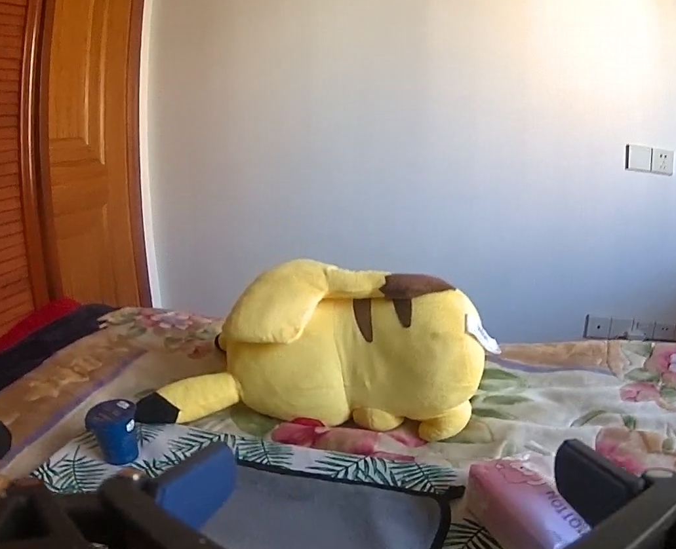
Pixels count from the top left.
Report the depth value at pixel (587, 198). Roughly is fine. Answer: around 1.4m
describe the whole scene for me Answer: A large yellow plush toy is lying on a bed covered with a floral blanket, with a leaf-print cloth, a grey mat, a blue cup and a pink packet nearer the camera. Behind it is a plain pale wall with sockets on the right and an orange-brown wooden door on the left. Dark gripper parts, one with a blue pad, show along the bottom edge.
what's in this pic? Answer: A big yellow plush toy with brown markings lies on a floral bedspread, with a blue cup and a pink packet in front of it.
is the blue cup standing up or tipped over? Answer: It's standing upright.
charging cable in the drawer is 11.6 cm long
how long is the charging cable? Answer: 11.6 cm
